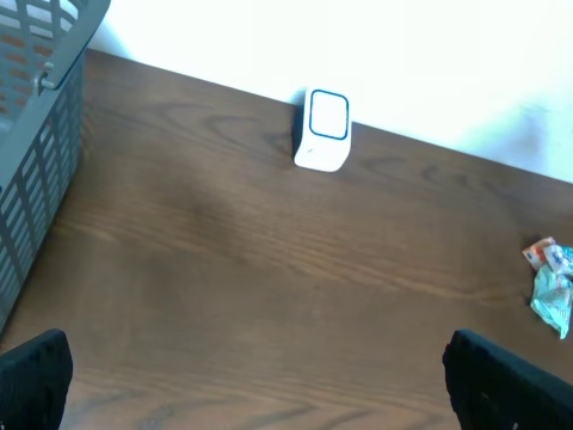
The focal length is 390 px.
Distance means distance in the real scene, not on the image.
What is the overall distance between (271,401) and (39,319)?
298mm

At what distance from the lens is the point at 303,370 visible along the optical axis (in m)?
0.520

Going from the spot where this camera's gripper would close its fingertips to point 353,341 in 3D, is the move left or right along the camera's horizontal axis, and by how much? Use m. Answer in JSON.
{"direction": "right", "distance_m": 0.104}

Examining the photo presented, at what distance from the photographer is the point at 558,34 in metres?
0.636

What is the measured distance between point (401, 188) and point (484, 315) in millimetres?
259

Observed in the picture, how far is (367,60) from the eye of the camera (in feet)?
2.214

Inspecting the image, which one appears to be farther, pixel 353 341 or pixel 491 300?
pixel 491 300

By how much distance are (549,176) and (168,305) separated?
905mm

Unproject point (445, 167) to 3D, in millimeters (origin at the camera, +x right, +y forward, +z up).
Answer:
(326, 827, 97)

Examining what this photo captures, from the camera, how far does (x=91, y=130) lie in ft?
1.883

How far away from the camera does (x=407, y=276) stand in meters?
0.656

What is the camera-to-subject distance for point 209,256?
54.8cm

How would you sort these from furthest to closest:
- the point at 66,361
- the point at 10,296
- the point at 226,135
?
the point at 226,135 → the point at 10,296 → the point at 66,361

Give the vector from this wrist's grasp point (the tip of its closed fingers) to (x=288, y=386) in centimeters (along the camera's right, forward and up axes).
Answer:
(1.0, 40.8, -18.8)

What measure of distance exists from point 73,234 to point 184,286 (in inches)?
6.37

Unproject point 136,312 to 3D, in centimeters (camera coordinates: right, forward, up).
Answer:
(-19.0, 47.6, -12.3)

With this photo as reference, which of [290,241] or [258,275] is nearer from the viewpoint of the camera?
[258,275]

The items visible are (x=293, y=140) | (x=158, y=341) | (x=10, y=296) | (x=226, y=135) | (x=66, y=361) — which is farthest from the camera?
(x=293, y=140)

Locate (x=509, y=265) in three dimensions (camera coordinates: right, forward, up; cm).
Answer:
(41.2, 75.4, -9.5)

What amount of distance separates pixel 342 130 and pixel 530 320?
467 mm

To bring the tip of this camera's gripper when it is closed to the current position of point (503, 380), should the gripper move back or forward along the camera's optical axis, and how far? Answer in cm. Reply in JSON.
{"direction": "back", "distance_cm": 2.0}

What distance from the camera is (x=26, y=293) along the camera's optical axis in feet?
1.444

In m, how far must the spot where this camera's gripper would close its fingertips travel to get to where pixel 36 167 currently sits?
0.316

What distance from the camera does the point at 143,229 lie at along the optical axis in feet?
1.739

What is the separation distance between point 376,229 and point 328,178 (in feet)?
0.398

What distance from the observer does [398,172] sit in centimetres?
76.8
